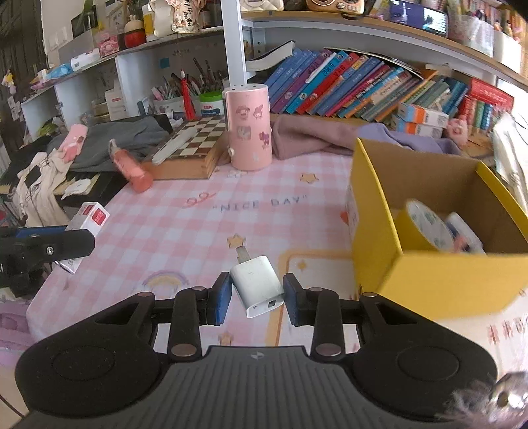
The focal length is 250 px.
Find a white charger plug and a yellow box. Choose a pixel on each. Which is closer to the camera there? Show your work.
White charger plug: pixel (259, 289), depth ≈ 12.3 cm
Yellow box: pixel (435, 285), depth ≈ 17.0 cm
Comparison: 12.3 < 17.0
Closer: white charger plug
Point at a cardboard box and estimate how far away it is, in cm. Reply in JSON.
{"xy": [409, 112], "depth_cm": 48.1}
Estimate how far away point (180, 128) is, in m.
0.600
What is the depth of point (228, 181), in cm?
45.8
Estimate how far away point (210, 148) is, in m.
0.468
